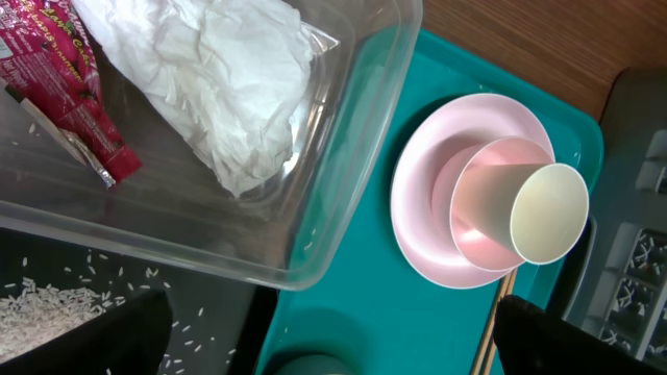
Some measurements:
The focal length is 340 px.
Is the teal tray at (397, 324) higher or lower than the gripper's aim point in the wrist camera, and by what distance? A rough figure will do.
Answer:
down 20 cm
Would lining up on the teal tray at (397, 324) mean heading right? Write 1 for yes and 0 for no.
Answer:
1
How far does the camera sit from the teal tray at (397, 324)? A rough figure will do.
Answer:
approximately 34 cm
